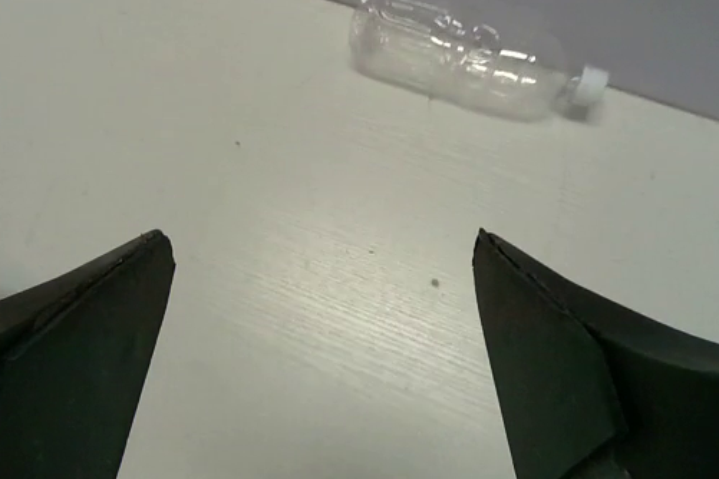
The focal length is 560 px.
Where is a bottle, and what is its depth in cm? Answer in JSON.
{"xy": [411, 45], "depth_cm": 50.0}
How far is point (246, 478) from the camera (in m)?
0.40
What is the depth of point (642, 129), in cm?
47.2
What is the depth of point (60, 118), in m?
0.52
